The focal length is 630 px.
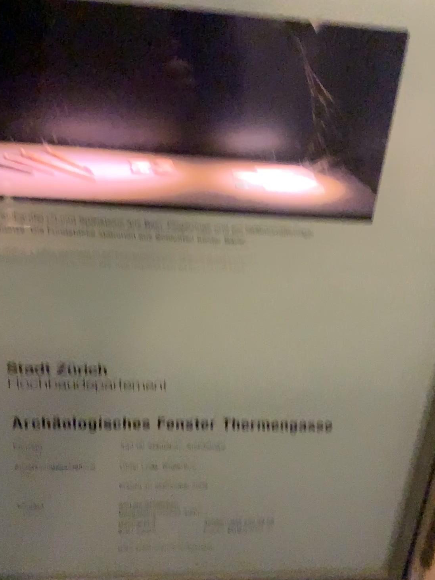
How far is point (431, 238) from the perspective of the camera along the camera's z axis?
56cm

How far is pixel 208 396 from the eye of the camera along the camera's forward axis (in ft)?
2.00

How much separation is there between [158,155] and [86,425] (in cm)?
32

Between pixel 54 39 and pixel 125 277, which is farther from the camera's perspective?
pixel 54 39

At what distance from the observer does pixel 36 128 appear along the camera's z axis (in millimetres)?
717

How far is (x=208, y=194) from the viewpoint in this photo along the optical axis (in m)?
0.60

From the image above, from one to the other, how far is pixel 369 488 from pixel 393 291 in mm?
232

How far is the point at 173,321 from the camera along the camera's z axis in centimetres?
58

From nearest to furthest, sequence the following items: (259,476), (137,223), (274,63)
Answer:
1. (137,223)
2. (259,476)
3. (274,63)

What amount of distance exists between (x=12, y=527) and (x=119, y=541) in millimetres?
112

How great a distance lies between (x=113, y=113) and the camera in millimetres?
717

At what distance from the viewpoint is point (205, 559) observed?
2.29 feet

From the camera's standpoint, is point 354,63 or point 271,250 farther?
point 354,63

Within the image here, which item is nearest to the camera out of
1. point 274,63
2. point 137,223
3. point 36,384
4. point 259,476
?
point 137,223

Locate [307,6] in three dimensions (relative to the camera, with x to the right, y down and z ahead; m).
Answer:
(0.07, -0.22, 0.48)

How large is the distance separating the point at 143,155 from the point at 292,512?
43cm

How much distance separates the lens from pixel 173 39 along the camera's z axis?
27.4 inches

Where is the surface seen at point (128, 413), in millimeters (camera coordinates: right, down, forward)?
(-86, 120, 613)

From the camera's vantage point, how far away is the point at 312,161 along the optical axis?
2.45 ft

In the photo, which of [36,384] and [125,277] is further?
[36,384]

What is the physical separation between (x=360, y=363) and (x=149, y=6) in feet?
1.20

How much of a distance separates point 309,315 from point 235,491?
0.21 meters

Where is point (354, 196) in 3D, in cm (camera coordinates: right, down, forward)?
(14, -9, 63)
